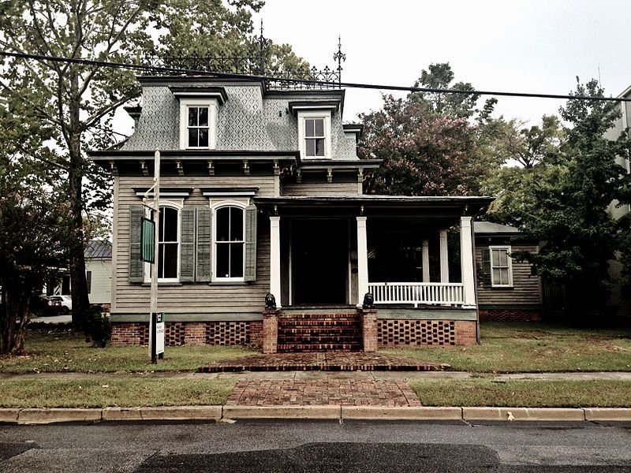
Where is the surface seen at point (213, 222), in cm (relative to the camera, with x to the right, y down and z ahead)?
(-308, -42, 1559)

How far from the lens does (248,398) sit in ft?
26.2

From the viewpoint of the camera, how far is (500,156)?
38906mm

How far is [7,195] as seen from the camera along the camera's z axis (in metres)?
11.9

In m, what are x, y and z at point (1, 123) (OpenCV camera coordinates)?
(-11.47, -4.13, 18.89)

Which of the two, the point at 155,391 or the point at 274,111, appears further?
the point at 274,111

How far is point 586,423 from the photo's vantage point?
704 cm

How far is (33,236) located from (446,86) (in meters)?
42.7

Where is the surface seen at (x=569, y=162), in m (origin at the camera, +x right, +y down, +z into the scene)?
(9.05, -2.62, 18.41)

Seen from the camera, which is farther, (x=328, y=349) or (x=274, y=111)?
(x=274, y=111)

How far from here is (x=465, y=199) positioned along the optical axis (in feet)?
46.6

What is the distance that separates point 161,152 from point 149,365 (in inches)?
276

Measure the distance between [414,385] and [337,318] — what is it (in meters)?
5.44

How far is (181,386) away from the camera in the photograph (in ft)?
28.2

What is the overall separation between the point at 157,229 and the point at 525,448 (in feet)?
29.4

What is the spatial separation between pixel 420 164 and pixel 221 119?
483 inches

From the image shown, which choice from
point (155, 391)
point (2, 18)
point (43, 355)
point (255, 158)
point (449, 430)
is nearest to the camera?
point (449, 430)

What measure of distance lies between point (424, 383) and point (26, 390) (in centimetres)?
657

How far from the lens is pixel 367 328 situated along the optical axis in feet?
42.8

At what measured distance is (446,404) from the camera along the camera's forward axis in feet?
24.8

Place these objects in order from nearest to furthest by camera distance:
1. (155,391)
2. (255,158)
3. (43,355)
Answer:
(155,391) → (43,355) → (255,158)

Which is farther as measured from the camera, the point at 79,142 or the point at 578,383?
the point at 79,142

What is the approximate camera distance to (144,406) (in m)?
7.45
